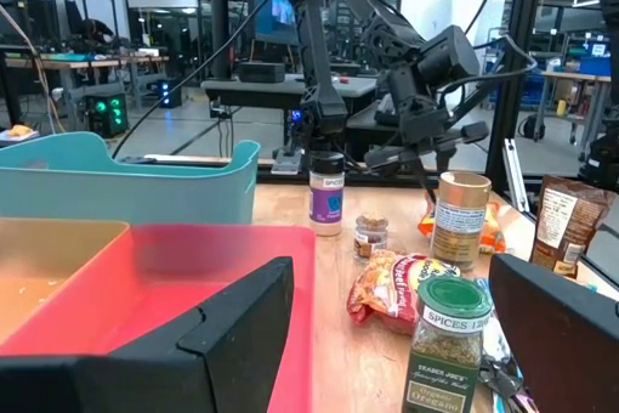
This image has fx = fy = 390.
Work out how far the gripper fingertips are from the purple label at (x=323, y=198). (Unit: metres) Answer in JSON. -> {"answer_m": 0.424}
The teal bin at (x=54, y=177) vs the spice jar at (x=453, y=304), closer to tool tip? Answer in JSON. -> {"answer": "spice jar"}
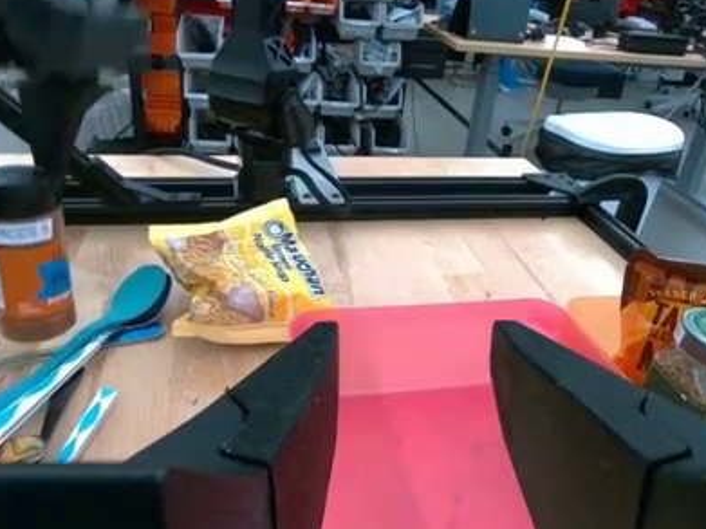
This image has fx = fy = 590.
Work out how far the gripper fingertips are from the green-lidded jar at (x=705, y=372). (Unit: metres) Answer in JSON. -> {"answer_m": 0.272}
The orange jar at (x=22, y=210) vs the yellow snack bag at (x=235, y=259), closer to tool tip? Answer in JSON. -> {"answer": "orange jar"}
